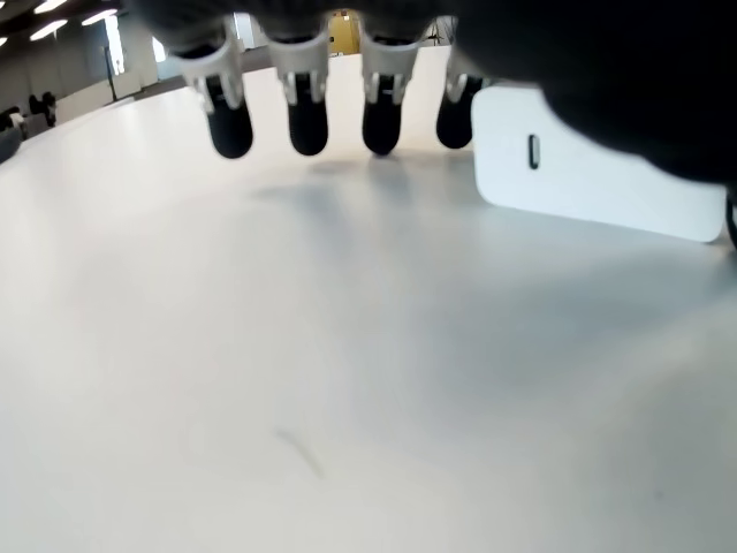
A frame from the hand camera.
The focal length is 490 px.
Compute the depth of the spot at [684, 335] in camera coordinates.
Options: 1.2 inches | 2.6 inches | 5.4 inches
2.6 inches
What distance separates the spot at [302, 513] from the spot at [709, 316]?
Options: 7.2 inches | 4.6 inches | 2.9 inches
2.9 inches
What's the as-the-crow-flies distance from the spot at [684, 335] to the spot at [311, 506]?
Options: 2.5 inches | 5.0 inches
2.5 inches
Let me know the depth of the spot at [302, 513].
Options: 2.0 inches | 1.0 inches
2.0 inches
please estimate depth for the spot at [709, 316]
Options: 2.7 inches | 5.5 inches
2.7 inches
Camera-to-spot at [311, 506] range?
Options: 3.1 inches | 2.1 inches
2.1 inches
